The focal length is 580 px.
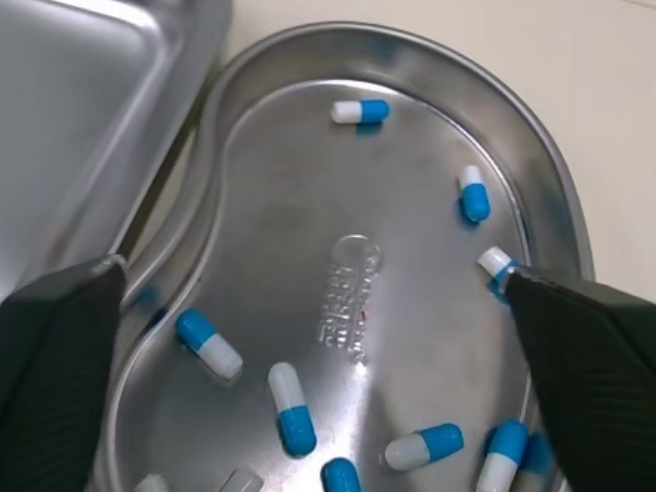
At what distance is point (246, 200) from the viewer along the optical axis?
7.08 inches

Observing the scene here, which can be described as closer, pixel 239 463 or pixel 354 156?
pixel 239 463

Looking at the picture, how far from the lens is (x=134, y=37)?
0.206 m

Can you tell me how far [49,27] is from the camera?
0.203 m

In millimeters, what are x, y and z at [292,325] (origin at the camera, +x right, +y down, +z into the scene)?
(-10, 22, 164)

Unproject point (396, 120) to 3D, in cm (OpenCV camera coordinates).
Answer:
(2.3, -4.3, 20.3)

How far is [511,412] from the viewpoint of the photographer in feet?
0.506

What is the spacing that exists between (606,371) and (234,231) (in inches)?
4.66

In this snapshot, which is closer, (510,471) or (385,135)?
(510,471)

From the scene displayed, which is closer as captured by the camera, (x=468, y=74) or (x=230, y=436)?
(x=230, y=436)

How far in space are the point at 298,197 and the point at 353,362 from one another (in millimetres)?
55

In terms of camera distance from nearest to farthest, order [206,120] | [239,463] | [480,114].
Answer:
1. [239,463]
2. [206,120]
3. [480,114]

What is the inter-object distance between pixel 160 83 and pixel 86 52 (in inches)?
1.32

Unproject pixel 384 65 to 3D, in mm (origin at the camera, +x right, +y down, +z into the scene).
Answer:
(19, -62, 202)

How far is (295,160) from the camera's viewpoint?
191mm

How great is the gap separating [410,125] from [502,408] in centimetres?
9.8

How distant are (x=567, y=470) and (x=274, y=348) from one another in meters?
0.088

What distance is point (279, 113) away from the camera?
0.197 m

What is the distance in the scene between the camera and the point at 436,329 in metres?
0.174

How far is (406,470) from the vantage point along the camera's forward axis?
0.151 m

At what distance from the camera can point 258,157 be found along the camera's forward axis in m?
0.188

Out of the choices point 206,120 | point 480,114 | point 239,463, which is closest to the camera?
point 239,463
